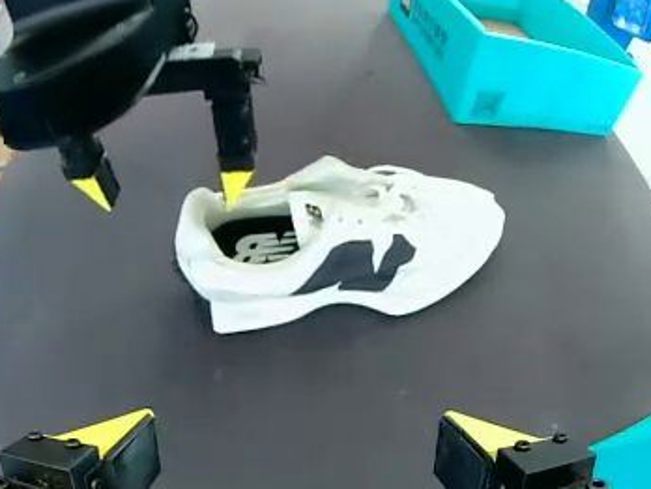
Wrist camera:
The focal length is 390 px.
If I crop a thin strip at a time from the right side, which of the shoe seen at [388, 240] or the black insole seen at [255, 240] stays in the picture longer?
the black insole
If some code reports x(the black insole) < x(the shoe) for this photo, which way across the image, left or right, does its x-axis run?
right
To centre the box seen at [562, 75] in the next shot, should the wrist yaw left or right?
right
